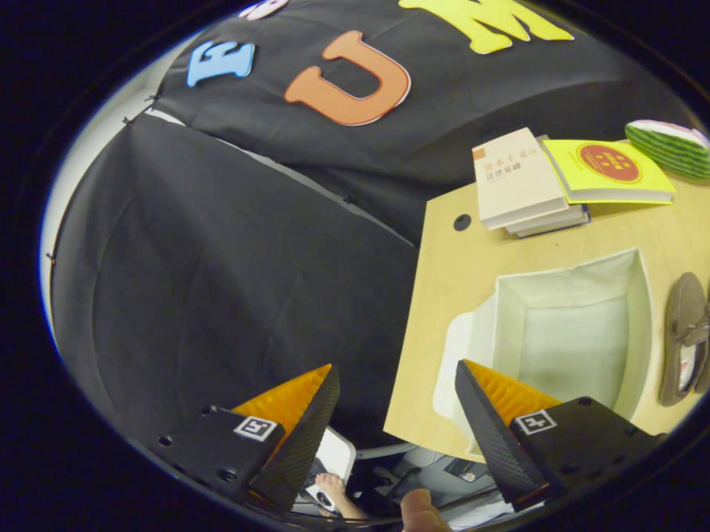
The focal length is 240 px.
range the light wooden table near column 444, row 295 to the spot at column 533, row 123 (meters) = 0.590
